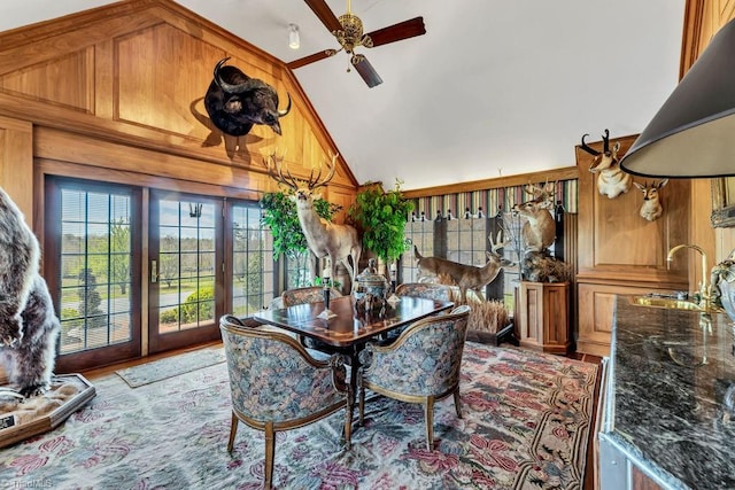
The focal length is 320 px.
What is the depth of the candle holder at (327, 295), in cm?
260.2
